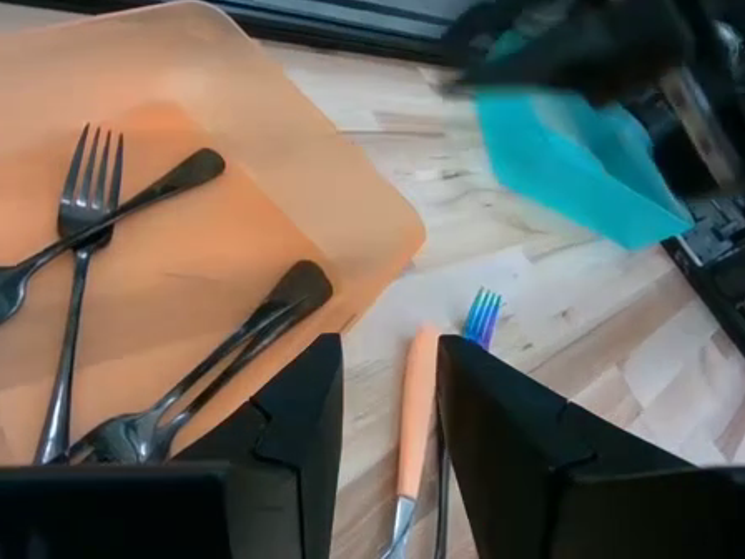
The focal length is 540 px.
How far is the fork seen at (x=87, y=207) beyond where the jaws currently end, along the gripper axis?
[1] 7.4 cm
[2] 35.7 cm
[3] 16.2 cm
[4] 3.4 cm
3
How far must I translate sideways so my jaws align with the fork seen at (x=87, y=207)?
[1] left: 13.7 cm
[2] right: 13.7 cm
1
